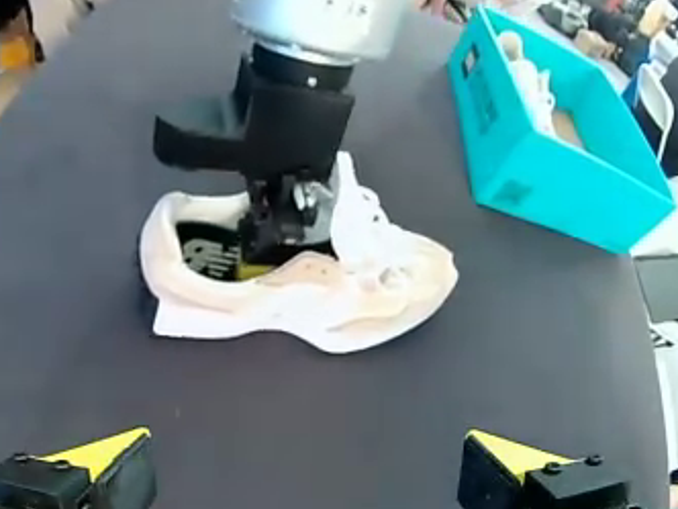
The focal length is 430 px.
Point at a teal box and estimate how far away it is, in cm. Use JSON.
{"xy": [603, 193], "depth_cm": 46.2}
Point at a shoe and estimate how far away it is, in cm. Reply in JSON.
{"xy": [346, 301], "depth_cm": 34.2}
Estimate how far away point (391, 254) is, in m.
0.352
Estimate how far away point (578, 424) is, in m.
0.405
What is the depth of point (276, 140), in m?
0.241
